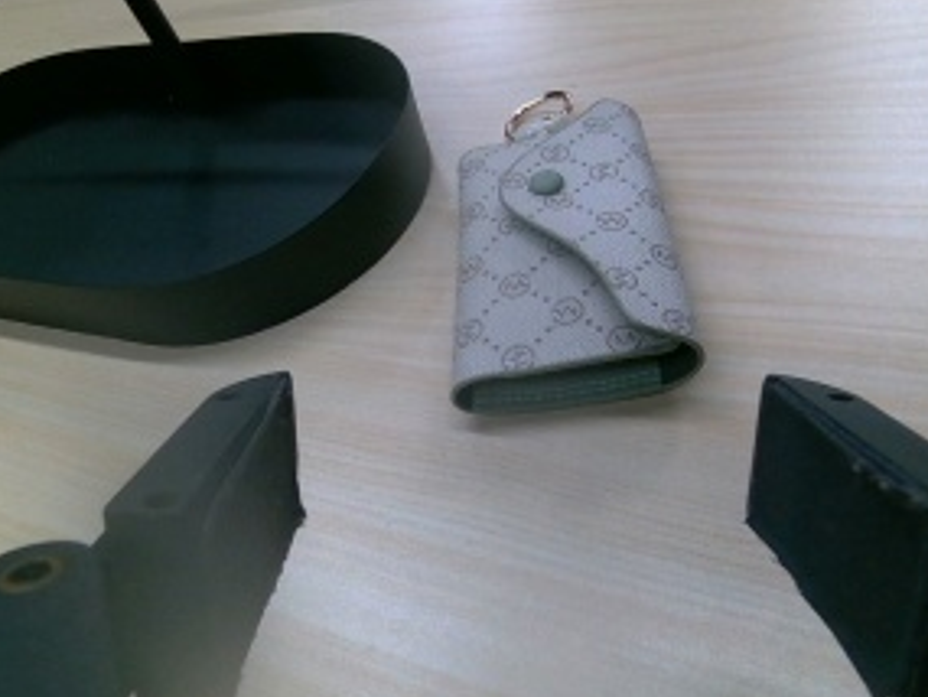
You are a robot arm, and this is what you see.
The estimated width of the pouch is 63 mm.
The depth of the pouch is 191 mm.
